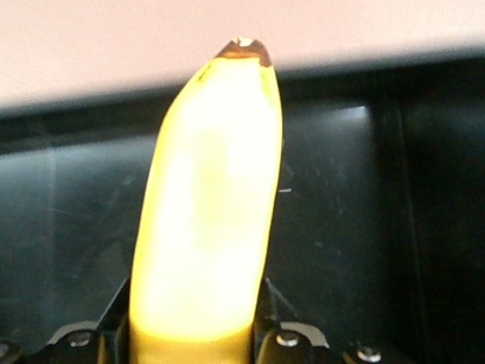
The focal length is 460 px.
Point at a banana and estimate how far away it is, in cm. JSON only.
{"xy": [205, 214], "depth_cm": 11.8}
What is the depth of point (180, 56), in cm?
25.9
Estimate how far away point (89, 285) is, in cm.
26.2
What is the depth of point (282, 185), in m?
0.258
